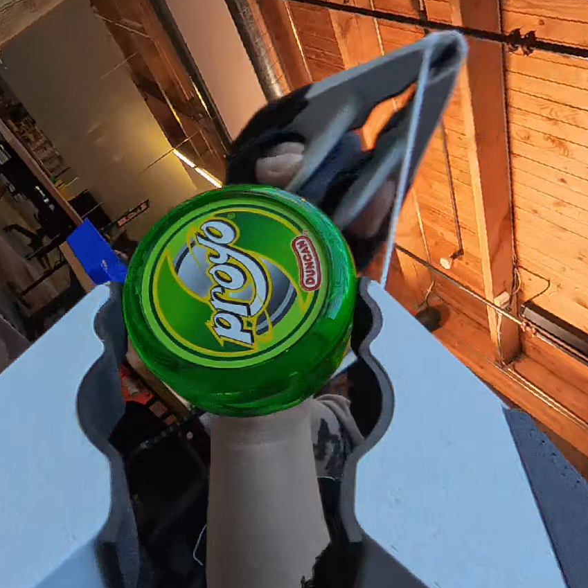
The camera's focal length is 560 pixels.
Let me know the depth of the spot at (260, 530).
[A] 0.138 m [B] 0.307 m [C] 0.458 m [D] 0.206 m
[B]
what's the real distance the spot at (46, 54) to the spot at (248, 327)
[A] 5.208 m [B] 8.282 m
[A]
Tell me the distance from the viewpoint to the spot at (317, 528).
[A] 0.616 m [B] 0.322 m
[B]
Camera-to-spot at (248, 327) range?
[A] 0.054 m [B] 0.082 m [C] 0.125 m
[C]
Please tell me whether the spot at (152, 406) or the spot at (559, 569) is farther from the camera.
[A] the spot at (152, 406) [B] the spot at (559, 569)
[A]
